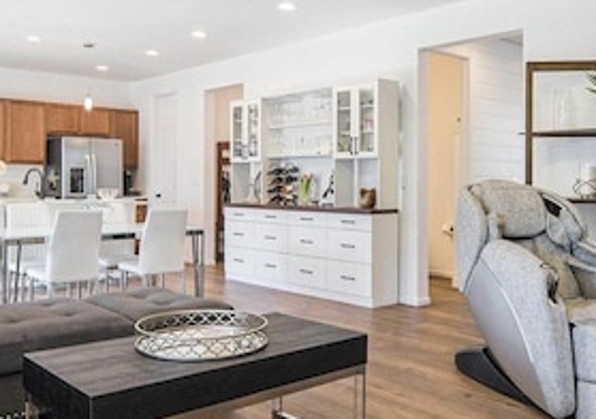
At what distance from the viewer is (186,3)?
208 inches

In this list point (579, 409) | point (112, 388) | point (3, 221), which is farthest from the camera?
point (3, 221)

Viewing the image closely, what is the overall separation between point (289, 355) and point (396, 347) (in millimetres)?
2182

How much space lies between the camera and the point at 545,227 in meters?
3.60

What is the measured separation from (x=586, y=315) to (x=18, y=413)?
2.58 metres

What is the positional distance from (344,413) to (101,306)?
51.7 inches

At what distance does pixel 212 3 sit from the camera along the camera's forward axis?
17.4 ft

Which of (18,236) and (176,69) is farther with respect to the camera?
(176,69)

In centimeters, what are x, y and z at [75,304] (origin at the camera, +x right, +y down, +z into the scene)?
(-113, 48, 328)

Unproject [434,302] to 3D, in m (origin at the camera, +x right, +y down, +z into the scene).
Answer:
(1.26, 0.85, 5.90)

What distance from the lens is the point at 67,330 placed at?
2.86 metres

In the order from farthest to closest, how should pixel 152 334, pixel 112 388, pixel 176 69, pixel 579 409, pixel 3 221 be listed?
pixel 176 69 > pixel 3 221 > pixel 579 409 > pixel 152 334 > pixel 112 388

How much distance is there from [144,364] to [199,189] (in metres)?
6.32

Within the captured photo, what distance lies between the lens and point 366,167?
608 centimetres

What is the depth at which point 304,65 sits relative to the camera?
6.70m

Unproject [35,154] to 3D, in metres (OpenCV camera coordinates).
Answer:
(-3.44, -0.72, 8.38)

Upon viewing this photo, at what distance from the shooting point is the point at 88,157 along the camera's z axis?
28.2 ft

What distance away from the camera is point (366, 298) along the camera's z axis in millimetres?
5654

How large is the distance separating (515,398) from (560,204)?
3.69ft

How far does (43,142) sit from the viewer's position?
8.43 metres

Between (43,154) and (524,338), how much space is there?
23.4ft

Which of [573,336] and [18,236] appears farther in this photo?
[18,236]

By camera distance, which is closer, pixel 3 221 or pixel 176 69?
pixel 3 221
